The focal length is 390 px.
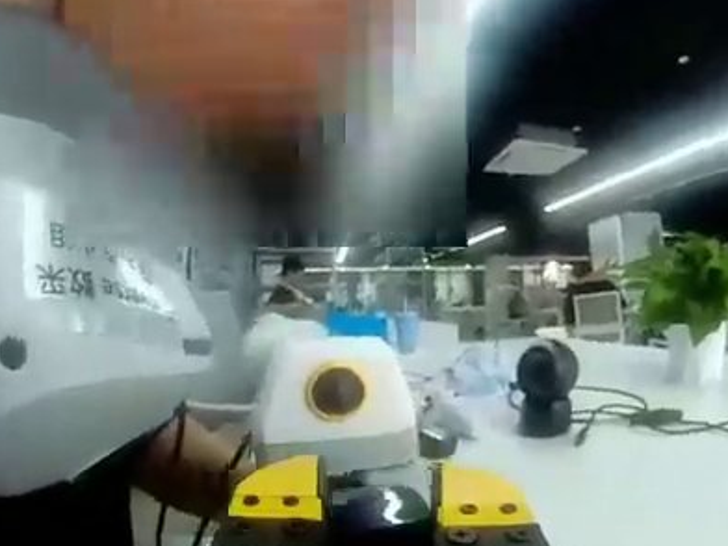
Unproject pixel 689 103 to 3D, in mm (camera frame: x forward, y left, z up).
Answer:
(2279, -2762, 1484)

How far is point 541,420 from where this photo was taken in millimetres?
481

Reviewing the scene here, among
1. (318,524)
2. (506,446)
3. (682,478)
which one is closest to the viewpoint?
(318,524)

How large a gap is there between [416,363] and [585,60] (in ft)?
8.57

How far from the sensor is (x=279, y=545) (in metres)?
0.06

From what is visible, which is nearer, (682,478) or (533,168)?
(682,478)

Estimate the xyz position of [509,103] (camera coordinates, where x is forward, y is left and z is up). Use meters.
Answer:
(3.044, -1.249, 1.491)

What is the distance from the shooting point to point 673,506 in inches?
8.30

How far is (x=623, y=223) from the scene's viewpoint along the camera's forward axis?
390.4 centimetres

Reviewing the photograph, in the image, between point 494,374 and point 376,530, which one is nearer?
point 376,530

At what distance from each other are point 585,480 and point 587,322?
3.38 m

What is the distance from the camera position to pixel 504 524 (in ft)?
0.22

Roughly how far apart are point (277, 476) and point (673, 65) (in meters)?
3.39

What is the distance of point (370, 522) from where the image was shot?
0.08 meters

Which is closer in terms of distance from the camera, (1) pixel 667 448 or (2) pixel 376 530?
(2) pixel 376 530

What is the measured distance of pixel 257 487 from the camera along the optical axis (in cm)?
8.5

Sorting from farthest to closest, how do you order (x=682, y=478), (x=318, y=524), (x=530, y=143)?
(x=530, y=143), (x=682, y=478), (x=318, y=524)

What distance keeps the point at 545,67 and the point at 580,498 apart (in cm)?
305.9

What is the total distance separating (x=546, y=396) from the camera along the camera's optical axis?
483 millimetres

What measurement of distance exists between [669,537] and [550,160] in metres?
4.16

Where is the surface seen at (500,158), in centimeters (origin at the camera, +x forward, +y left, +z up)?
(384.5, -141.9, 120.6)

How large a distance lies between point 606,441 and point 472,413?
0.24 metres

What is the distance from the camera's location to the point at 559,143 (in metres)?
3.32
